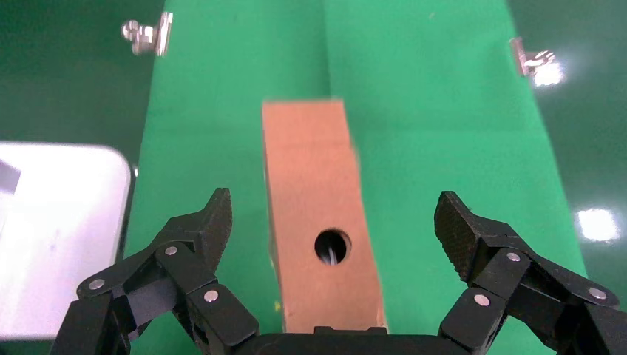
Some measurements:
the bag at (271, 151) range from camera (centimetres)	can't see any bag
